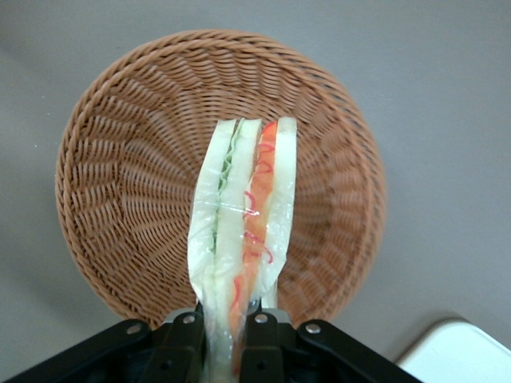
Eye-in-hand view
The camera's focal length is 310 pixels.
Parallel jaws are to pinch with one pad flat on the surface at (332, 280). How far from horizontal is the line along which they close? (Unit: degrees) 27
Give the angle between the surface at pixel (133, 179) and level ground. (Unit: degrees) 2
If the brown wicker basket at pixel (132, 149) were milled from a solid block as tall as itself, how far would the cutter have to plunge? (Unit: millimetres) 47
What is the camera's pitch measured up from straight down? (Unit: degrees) 12
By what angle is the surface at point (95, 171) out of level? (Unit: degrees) 60
